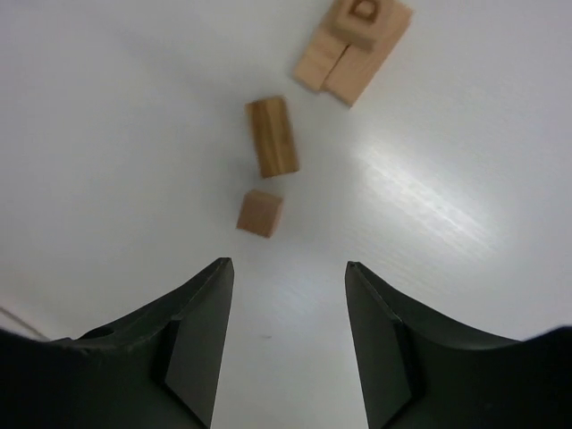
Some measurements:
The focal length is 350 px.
depth of the loose oblong block at <272, 136>
Use centimetres.
Answer:
It's about 26.8cm away.
Which of these two is further from the camera: the point at <328, 99>, the point at <282, 399>?
Answer:
The point at <282, 399> is deeper.
What's the camera's distance to the loose cube at <260, 214>? Use centimetres.
Answer:
I'd estimate 28.1cm.
Say which is nearer to the lens: the tower at <356, 49> or the point at <382, 234>.
Answer:
The tower at <356, 49> is closer.
I want to know how far the point at <171, 196> is from the camera. Use centimetres.
Answer:
Maybe 31.7cm.
